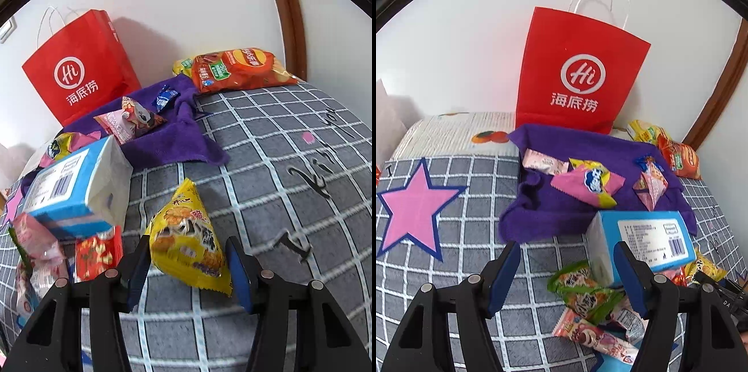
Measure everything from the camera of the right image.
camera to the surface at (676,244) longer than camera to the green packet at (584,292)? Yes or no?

Yes

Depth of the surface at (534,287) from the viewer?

Approximately 17.9 cm

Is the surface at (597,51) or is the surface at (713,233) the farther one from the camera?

The surface at (713,233)

